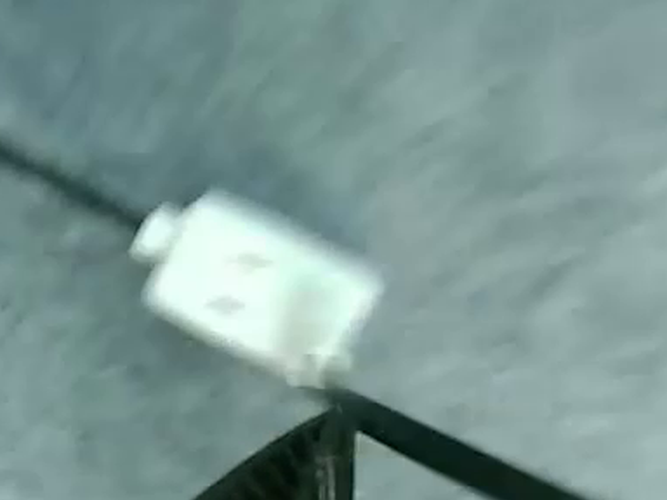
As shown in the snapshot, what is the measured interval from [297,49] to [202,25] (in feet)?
0.07

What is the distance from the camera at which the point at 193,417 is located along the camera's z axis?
0.22 m

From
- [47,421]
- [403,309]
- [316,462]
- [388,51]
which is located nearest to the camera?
[316,462]

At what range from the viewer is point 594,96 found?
181mm

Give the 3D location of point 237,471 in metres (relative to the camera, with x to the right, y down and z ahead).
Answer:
(-0.013, 0.031, 0.109)

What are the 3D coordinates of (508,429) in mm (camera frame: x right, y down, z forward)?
(48, 50, 211)

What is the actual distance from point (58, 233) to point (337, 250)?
0.232ft

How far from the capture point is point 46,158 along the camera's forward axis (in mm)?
203

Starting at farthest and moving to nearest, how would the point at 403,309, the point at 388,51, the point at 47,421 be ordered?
the point at 47,421
the point at 403,309
the point at 388,51

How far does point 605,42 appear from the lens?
0.18 metres

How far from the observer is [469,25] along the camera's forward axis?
0.590 feet

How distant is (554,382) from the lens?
0.20 meters

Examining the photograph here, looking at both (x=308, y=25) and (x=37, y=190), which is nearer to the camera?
(x=308, y=25)

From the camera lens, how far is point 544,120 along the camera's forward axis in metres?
0.18

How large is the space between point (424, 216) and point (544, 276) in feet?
0.11

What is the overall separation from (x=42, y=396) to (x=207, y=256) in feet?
0.24

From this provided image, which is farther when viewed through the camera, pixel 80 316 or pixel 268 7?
pixel 80 316

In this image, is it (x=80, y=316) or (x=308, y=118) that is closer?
(x=308, y=118)

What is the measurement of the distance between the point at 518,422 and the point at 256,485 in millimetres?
121

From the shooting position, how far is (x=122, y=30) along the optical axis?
190mm

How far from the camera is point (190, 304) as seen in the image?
0.19 metres

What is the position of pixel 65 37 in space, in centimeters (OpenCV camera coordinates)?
(-6.1, -4.9, 19.2)

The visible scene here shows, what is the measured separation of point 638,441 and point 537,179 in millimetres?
81
